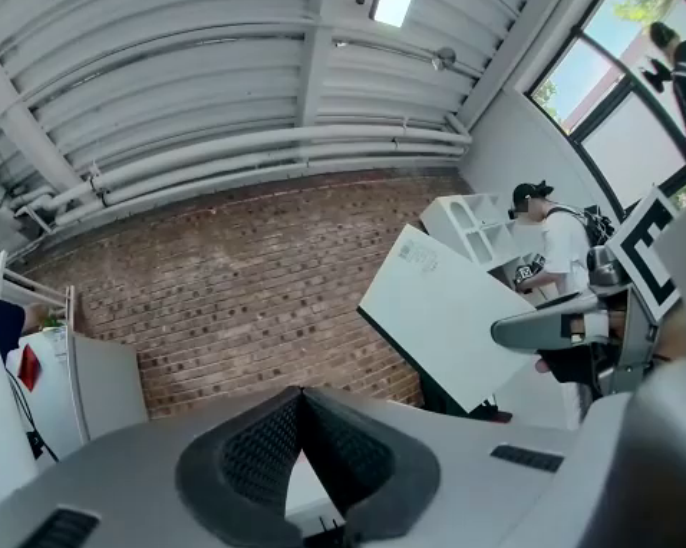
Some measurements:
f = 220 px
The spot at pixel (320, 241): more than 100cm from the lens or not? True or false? true
